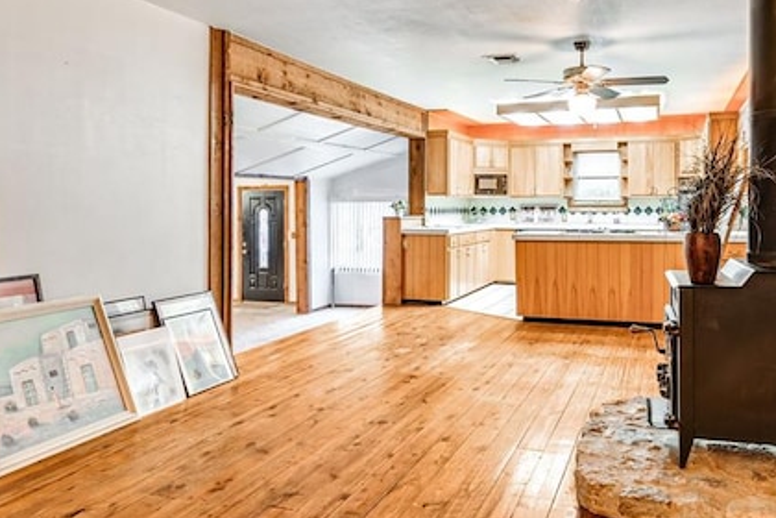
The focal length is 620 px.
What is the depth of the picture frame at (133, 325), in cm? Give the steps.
Edges: (111, 328), (155, 317)
True size ≈ 27.8 cm
Size in the image = √((155 − 111)² + (328 − 317)²) = 45 px
Depth = focal length × true size / size in the image = 620 × 27.8 / 45 = 383.0 cm
